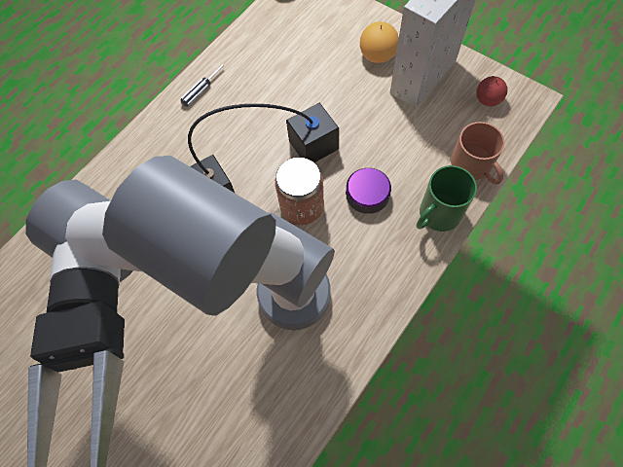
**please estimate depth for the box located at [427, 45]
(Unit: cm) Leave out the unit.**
89.3

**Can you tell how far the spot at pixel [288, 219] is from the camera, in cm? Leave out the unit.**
95.0

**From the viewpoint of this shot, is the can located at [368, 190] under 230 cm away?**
Yes

